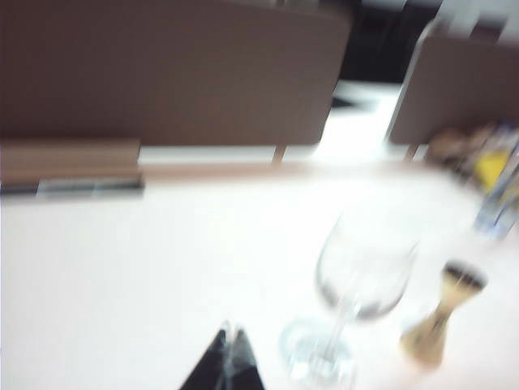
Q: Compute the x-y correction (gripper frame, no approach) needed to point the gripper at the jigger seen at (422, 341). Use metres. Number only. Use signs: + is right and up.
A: [0.188, -0.275]
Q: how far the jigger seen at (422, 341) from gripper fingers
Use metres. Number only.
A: 0.404
